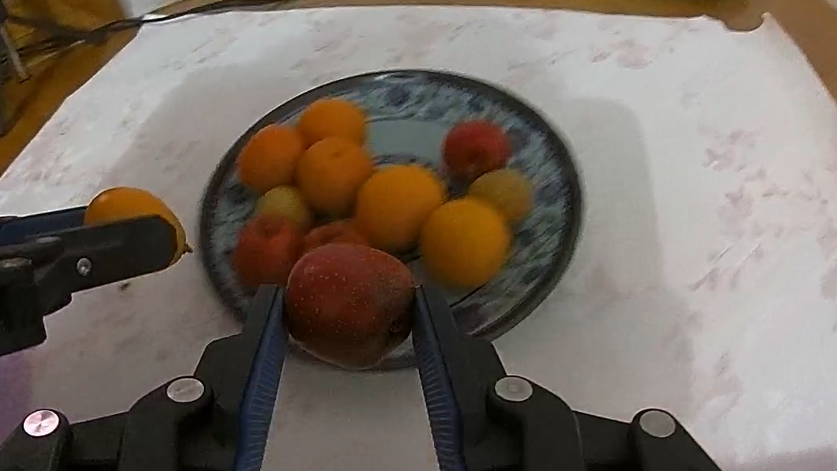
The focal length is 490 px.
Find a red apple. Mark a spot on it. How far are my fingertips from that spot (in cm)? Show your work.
Where the fingertips would meet: pixel (357, 307), depth ≈ 12.9 cm
Red apple: pixel (348, 303), depth ≈ 10.6 cm
Ahead = object depth - fingertip depth = 10.6 - 12.9 = -2.3 cm
Right of the fingertips ≈ -0.2 cm
Down from the fingertips ≈ -0.7 cm
Straight-line distance = √(ahead² + right² + down²) = √((-2.3)² + (-0.2)² + (-0.7)²) = 2.4 cm
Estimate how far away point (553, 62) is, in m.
0.288
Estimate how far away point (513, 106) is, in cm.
24.2
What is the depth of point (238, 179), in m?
0.246
